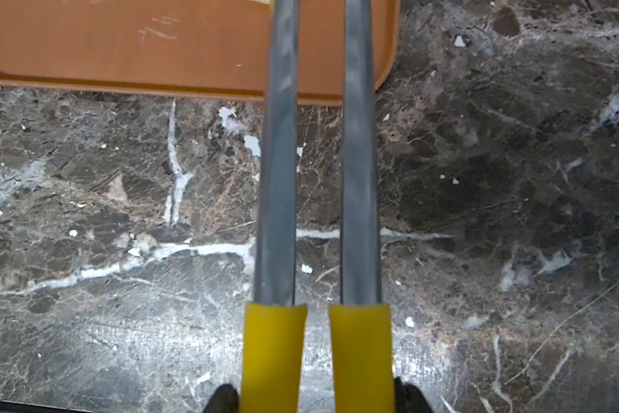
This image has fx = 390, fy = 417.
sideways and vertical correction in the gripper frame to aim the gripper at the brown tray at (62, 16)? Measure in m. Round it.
0.16 left; 0.06 up
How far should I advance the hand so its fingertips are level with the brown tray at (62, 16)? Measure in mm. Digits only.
192
